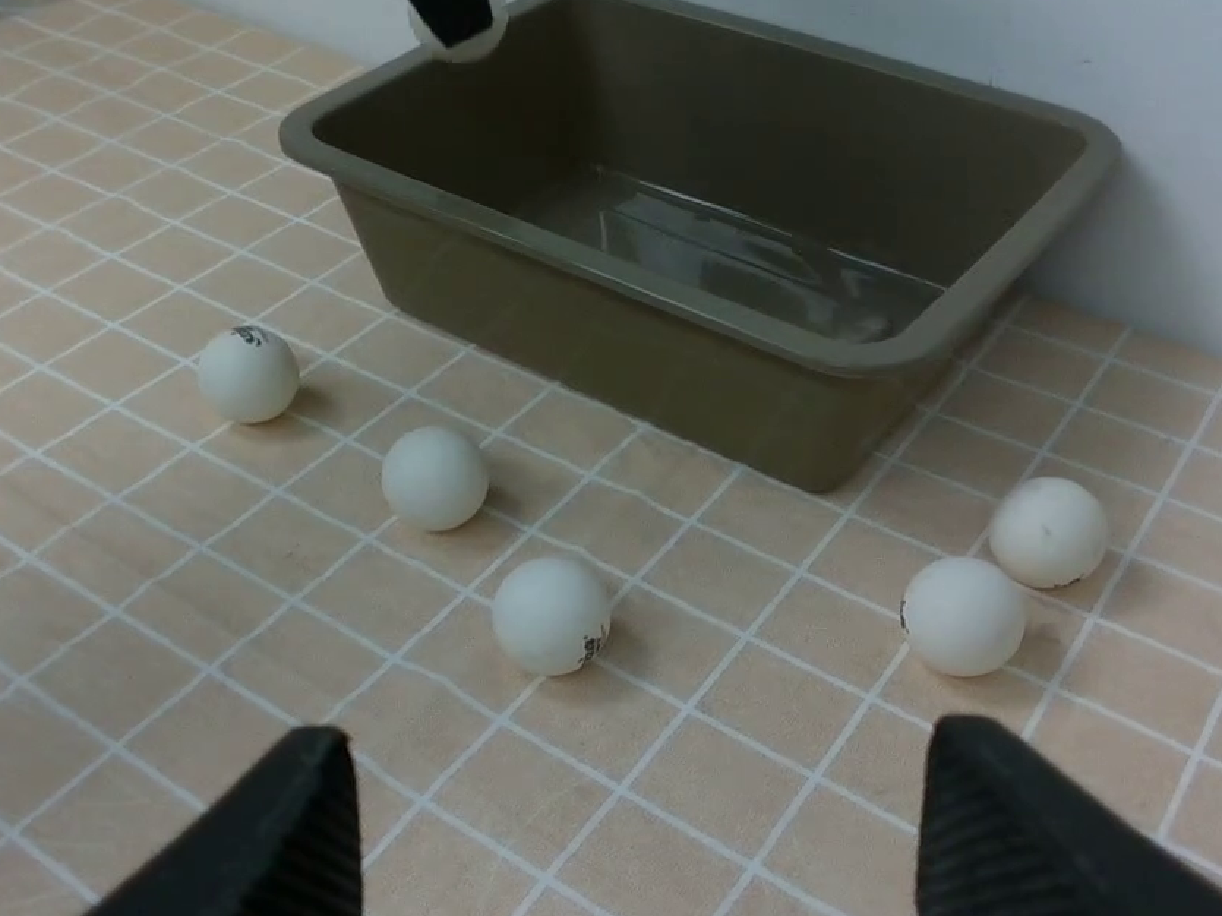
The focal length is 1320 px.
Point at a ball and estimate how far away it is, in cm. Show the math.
Pixel: (552, 597)
Edges: (550, 556), (550, 675)
Apparent size = 675 − 556 = 119 px
Actual size ≈ 3.9 cm
Distance = focal length × actual size / apparent size = 1320 × 3.9 / 119 = 43.3 cm
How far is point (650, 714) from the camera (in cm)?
43.8
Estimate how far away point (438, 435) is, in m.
0.496
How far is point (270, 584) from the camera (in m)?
0.484
